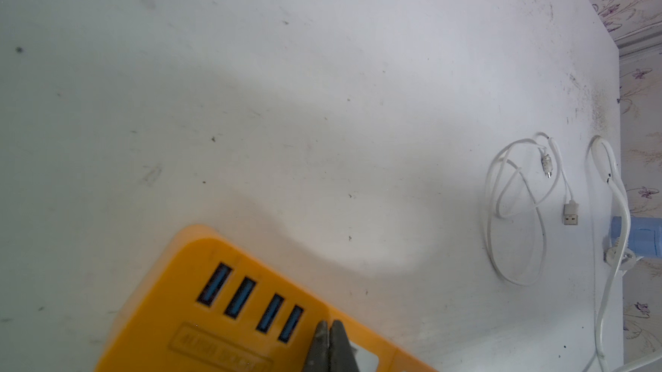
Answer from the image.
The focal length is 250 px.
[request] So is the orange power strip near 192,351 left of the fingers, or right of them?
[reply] left
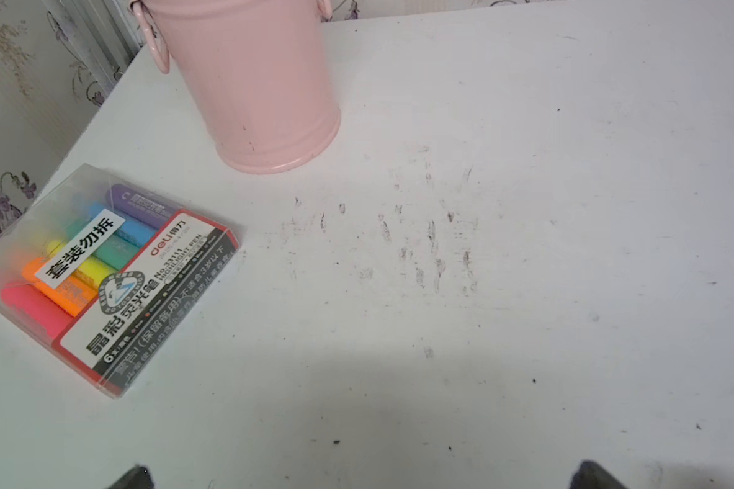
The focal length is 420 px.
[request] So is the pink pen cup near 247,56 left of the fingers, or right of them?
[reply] left
